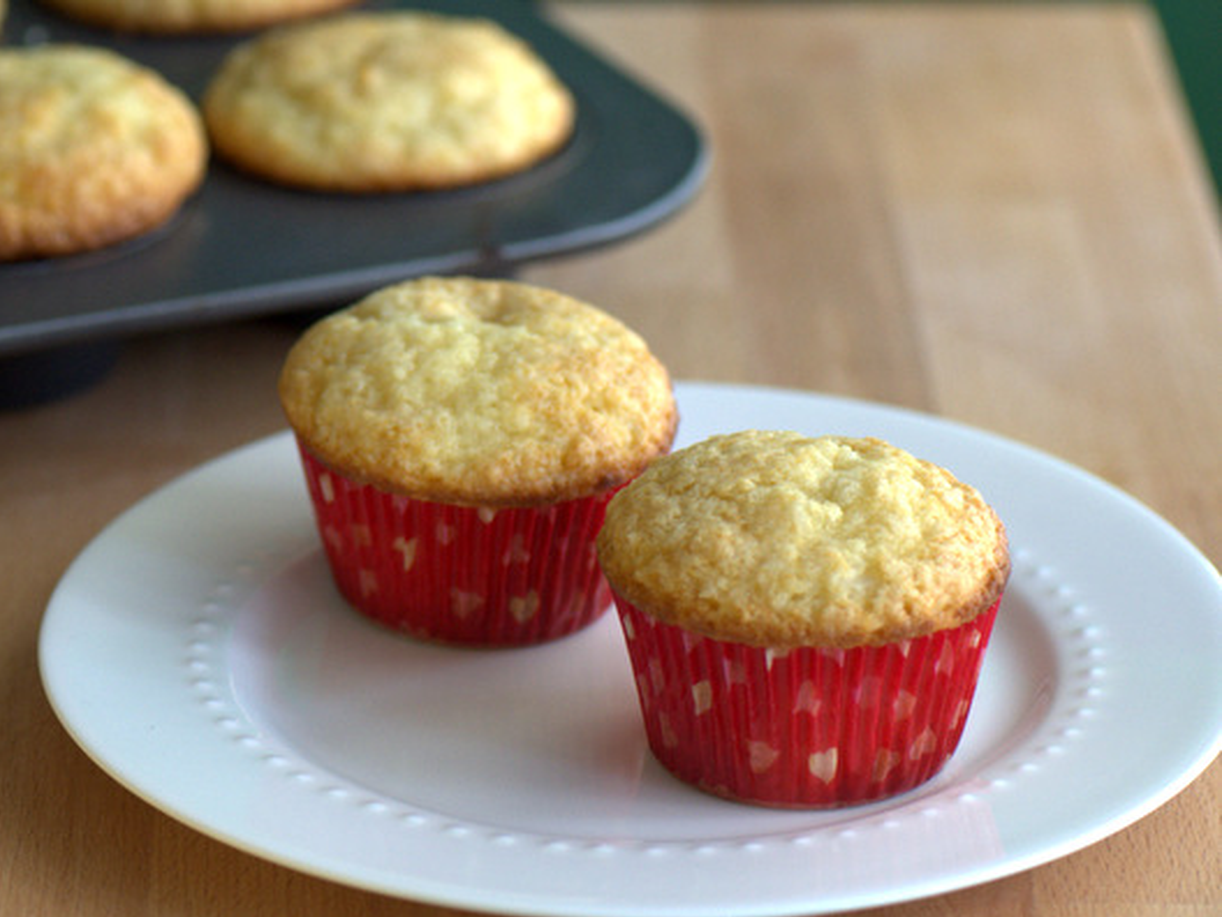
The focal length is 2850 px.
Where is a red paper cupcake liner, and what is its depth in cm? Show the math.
Location: (801, 712)
Edge pixels: (639, 702), (963, 712)
Size in pixels = √((963 − 639)² + (712 − 702)²) = 324 px
Actual size ≈ 5.4 cm
Distance from the camera = focal length × actual size ÷ size in pixels = 2850 × 5.4 ÷ 324 = 47.5 cm
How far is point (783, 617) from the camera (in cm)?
45.6
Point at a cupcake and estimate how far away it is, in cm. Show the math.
Location: (801, 612)
Edge pixels: (602, 538), (973, 677)
Size in pixels = √((973 − 602)² + (677 − 538)²) = 396 px
Actual size ≈ 6.5 cm
Distance from the camera = focal length × actual size ÷ size in pixels = 2850 × 6.5 ÷ 396 = 46.8 cm
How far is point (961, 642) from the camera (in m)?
0.47
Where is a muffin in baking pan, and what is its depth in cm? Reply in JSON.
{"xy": [1, 156], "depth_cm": 60.7}
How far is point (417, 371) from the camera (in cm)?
51.2
